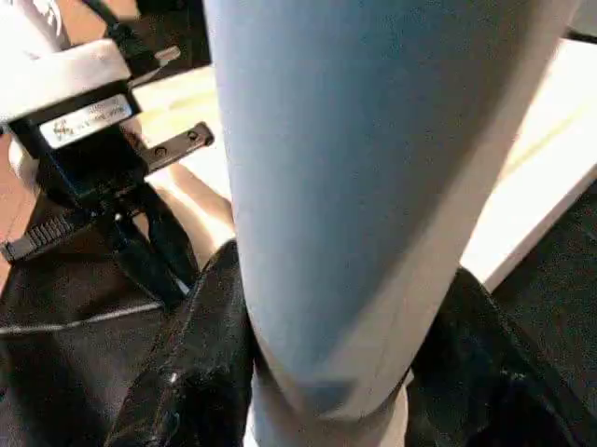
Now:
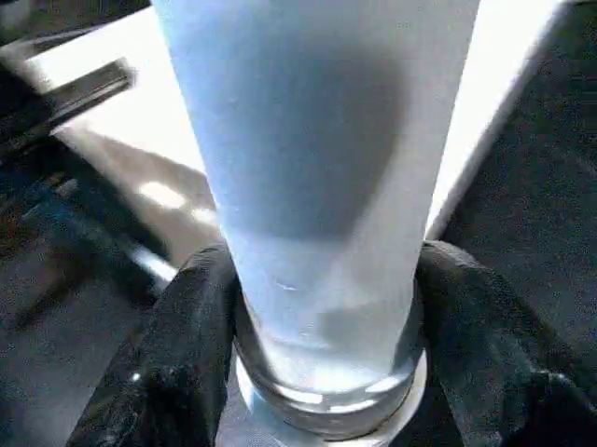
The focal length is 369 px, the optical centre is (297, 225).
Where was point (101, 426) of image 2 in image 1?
on the gripper
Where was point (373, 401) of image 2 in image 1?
out of view
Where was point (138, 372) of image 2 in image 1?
on the gripper
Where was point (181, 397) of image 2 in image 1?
on the gripper
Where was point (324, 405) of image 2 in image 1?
out of view
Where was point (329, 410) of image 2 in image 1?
out of view
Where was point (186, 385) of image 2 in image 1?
on the gripper
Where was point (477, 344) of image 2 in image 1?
on the gripper
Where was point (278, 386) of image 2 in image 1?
out of view
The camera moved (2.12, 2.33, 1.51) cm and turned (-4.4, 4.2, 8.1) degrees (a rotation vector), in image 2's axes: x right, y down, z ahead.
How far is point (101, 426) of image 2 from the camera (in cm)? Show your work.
In image 1: it moves with the camera, so can't triangulate
Depth by eye ≈ 5.5 cm
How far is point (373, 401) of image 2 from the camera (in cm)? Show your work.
In image 1: out of view, so can't triangulate
Depth by eye ≈ 8.6 cm
